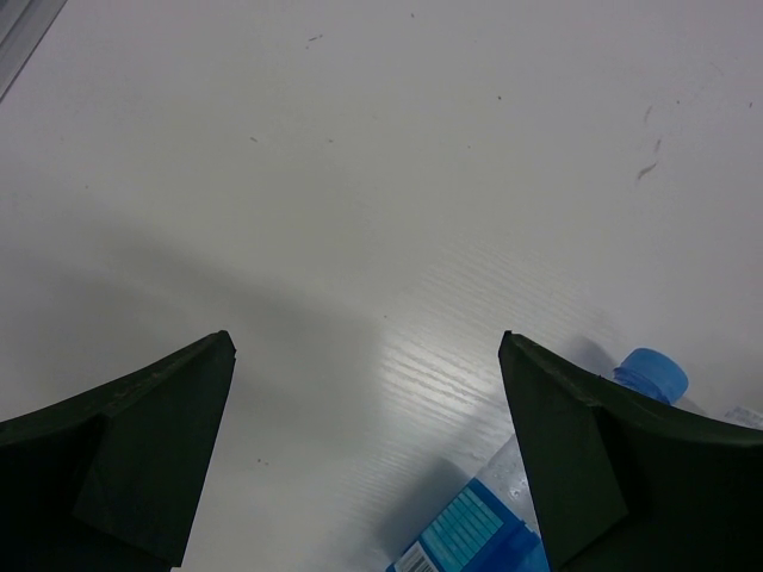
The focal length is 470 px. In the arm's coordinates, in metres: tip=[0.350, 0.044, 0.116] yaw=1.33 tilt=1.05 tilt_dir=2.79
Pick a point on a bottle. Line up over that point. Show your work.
Bottle: at (485, 530)
Spot straight below the gripper: (334, 354)
Gap right in the image ≈ 0.064 m
Gap up in the image ≈ -0.080 m
Image right, in the arm's axes = (cos(yaw), sin(yaw)) = (cos(1.33), sin(1.33)) = (0.238, 0.971)
Image up, in the arm's axes = (-sin(yaw), cos(yaw)) = (-0.971, 0.238)
Move = gap right * image right + gap up * image up = 0.064 * (0.238, 0.971) + (-0.080) * (-0.971, 0.238) = (0.093, 0.043) m
Goal = tip + move = (0.350, 0.044) + (0.093, 0.043) = (0.443, 0.087) m
Length of the move = sqrt(0.093^2 + 0.043^2) = 0.102 m
Already lined up (within 0.02 m)? 0.102 >= 0.02, so no
